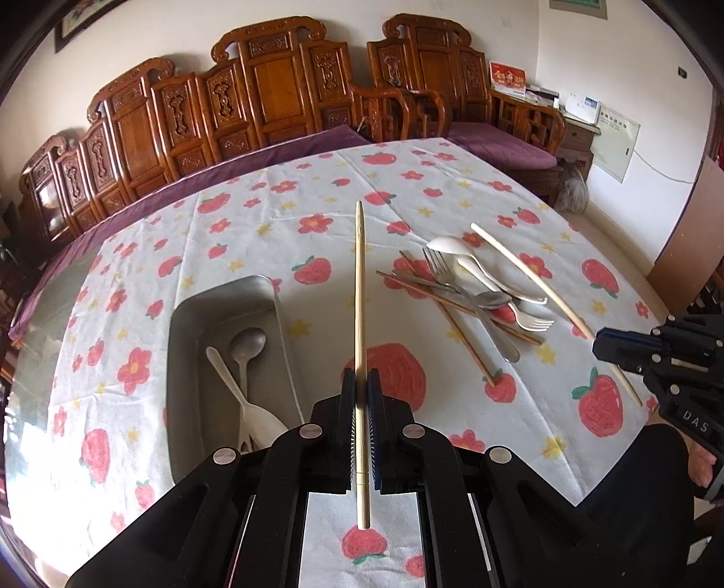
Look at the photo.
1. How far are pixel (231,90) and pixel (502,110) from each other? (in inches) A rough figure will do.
Approximately 54 in.
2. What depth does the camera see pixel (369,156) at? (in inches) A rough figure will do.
The camera is 23 in from pixel (369,156).
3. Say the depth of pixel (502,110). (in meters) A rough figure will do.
It's roughly 1.10 m from the lens.
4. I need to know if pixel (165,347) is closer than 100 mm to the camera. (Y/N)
N
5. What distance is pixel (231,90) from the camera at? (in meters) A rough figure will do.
About 0.85 m from the camera.
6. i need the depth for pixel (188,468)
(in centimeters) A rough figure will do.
17 cm or so.
